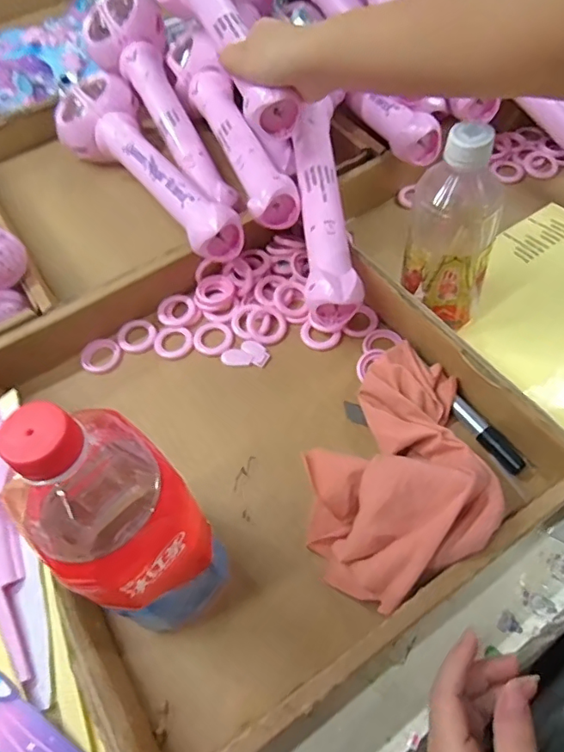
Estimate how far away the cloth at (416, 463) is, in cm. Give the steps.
Opposite edges: (456, 392), (325, 574)
Physical size ≈ 16.6 cm
Size in the image = √((456 - 325)² + (574 - 392)²) = 224 px
Focal length ≈ 530 px
Distance = focal length × physical size / size in the image = 530 × 16.6 / 224 = 39.3 cm
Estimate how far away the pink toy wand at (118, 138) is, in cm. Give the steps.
Opposite edges: (68, 88), (236, 257)
Physical size ≈ 26.0 cm
Size in the image = √((236 - 68)² + (257 - 88)²) = 238 px
Distance = focal length × physical size / size in the image = 530 × 26.0 / 238 = 57.9 cm
